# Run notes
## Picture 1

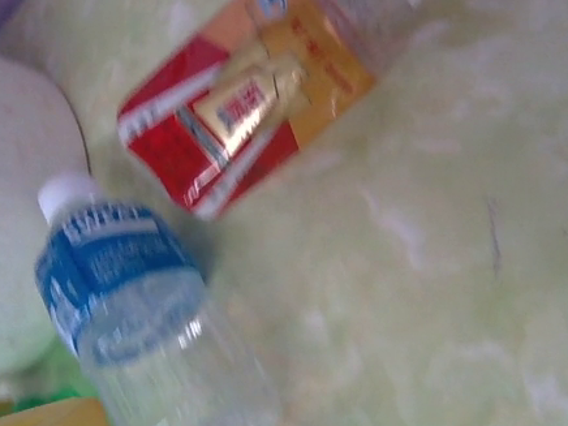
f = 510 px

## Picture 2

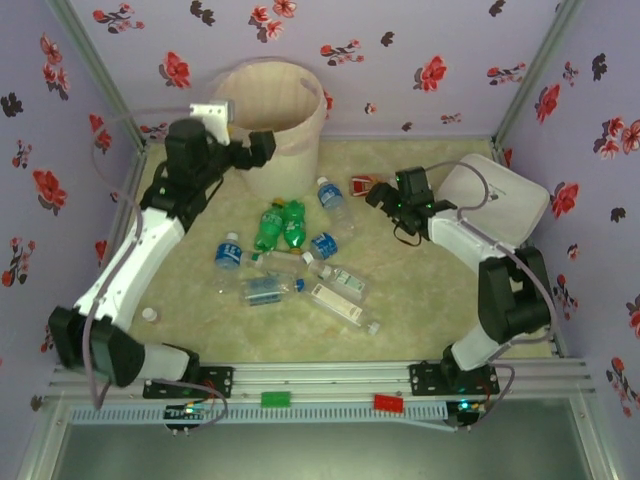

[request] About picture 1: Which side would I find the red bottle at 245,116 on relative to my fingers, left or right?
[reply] left
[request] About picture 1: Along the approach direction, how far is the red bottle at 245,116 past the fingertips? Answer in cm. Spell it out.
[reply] eleven centimetres
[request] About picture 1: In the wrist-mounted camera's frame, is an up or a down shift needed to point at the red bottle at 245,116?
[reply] up
